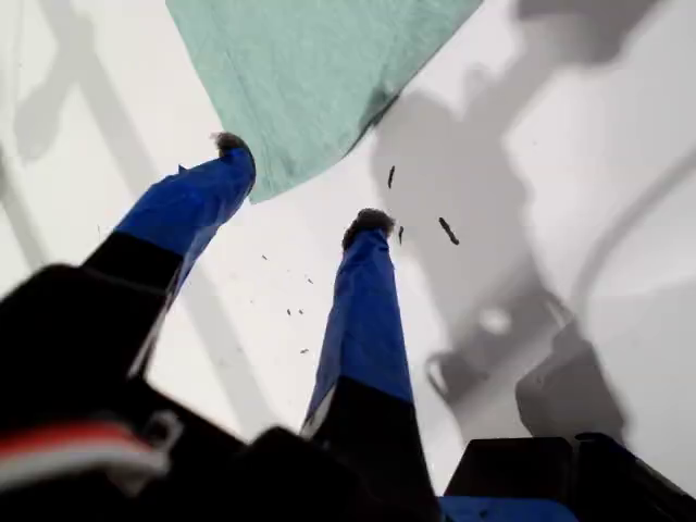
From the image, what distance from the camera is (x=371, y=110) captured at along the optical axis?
24.3 centimetres

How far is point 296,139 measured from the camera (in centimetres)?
27.2

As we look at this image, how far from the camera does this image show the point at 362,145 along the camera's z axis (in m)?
0.25

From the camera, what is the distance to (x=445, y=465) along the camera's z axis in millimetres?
271

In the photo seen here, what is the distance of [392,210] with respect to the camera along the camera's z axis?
0.820ft

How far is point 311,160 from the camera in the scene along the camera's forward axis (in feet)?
0.88

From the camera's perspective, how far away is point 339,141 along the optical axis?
0.26m

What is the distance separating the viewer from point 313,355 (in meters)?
0.30

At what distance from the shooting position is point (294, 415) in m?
0.32
